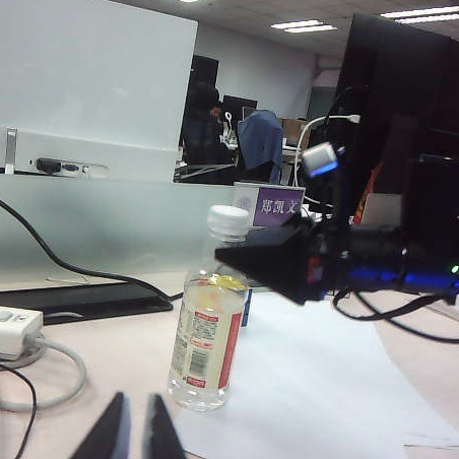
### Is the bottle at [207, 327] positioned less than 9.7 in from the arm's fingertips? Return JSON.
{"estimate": false}

